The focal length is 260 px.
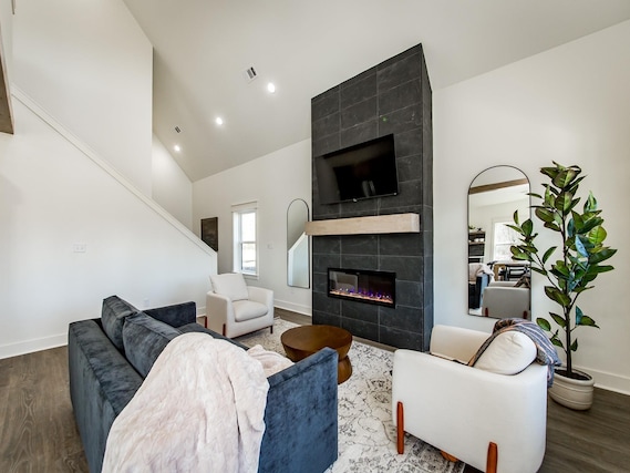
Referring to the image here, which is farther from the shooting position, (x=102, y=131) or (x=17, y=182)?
(x=102, y=131)

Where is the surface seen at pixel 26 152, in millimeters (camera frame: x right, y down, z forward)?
(-3409, -993, 3046)

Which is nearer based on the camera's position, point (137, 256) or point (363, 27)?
point (363, 27)

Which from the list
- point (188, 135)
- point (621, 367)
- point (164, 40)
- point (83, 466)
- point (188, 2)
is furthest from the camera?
point (188, 135)

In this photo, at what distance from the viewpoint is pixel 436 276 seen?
3.26m

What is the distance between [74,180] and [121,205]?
1.90ft

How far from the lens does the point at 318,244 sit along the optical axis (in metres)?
4.06

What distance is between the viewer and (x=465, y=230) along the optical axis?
307 cm

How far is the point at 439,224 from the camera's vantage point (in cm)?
326

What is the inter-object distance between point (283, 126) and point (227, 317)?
3.28m

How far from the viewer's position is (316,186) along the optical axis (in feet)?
13.1

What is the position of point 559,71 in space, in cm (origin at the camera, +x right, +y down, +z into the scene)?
(232, -157, 256)

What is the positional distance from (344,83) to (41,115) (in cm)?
380

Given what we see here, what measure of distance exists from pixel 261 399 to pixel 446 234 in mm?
2897

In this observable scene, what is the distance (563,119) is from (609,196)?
2.68 ft

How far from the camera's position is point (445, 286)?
3193 mm

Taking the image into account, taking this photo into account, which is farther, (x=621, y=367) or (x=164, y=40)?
(x=164, y=40)

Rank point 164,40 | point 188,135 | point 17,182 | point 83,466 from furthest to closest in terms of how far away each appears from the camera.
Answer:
point 188,135 > point 164,40 > point 17,182 > point 83,466

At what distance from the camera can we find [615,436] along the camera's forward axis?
5.83 ft

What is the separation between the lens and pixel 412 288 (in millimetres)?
3057

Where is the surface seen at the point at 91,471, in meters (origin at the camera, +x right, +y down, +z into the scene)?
(-1.07, 1.12, 1.25)

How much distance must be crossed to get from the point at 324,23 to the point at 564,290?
142 inches

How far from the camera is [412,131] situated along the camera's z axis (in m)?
3.04
